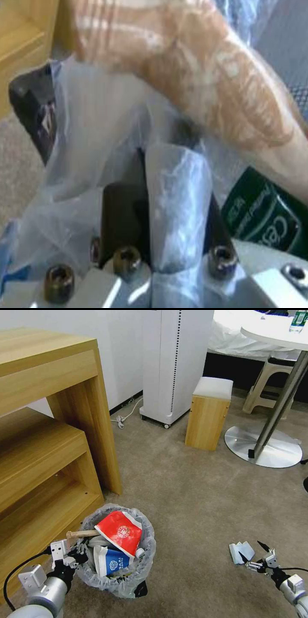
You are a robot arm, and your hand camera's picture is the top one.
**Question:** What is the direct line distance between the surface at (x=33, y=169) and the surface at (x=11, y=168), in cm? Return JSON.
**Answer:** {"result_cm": 3.0}

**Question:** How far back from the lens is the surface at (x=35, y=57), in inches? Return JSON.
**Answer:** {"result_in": 18.9}

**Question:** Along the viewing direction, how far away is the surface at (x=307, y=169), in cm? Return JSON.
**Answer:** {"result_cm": 11.5}

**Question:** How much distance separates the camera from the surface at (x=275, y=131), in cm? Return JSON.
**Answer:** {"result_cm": 10.7}

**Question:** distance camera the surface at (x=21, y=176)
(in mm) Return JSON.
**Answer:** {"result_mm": 451}

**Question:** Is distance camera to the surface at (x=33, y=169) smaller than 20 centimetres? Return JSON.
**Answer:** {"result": false}

